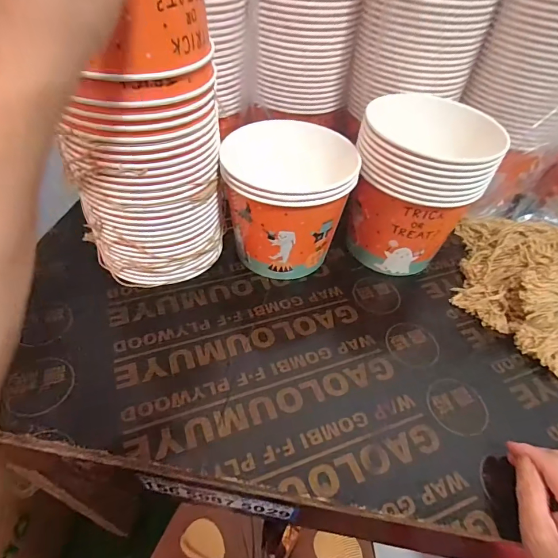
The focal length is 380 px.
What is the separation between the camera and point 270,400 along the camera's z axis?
0.394 m

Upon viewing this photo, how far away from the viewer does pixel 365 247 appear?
1.723ft

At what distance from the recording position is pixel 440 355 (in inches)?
17.87

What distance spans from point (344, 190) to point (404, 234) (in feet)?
0.332

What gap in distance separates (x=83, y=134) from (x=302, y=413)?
1.112ft

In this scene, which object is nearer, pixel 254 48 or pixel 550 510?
pixel 550 510

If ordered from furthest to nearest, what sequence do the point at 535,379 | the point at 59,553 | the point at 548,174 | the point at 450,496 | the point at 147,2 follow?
the point at 59,553, the point at 548,174, the point at 535,379, the point at 450,496, the point at 147,2

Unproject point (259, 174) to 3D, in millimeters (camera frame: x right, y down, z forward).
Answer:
(-25, -134, 486)

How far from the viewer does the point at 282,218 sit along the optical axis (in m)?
0.426

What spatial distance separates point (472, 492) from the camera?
1.140 feet

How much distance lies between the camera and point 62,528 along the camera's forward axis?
825mm

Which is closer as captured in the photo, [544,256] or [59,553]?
[544,256]

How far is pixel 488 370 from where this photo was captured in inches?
17.55

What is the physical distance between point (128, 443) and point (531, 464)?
35.7 cm

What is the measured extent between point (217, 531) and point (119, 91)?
53.3 centimetres

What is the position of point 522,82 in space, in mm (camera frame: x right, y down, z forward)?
(307, -248, 478)

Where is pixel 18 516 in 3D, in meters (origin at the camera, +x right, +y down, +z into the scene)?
(-0.511, 0.465, 0.743)

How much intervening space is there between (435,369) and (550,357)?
13.6 centimetres

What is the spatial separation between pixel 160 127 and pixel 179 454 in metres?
0.310

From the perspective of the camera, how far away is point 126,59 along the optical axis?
0.307m

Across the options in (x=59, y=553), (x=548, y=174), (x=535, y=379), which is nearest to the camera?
(x=535, y=379)

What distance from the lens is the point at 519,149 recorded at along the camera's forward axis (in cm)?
51.8

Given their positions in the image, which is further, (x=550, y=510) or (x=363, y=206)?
(x=363, y=206)
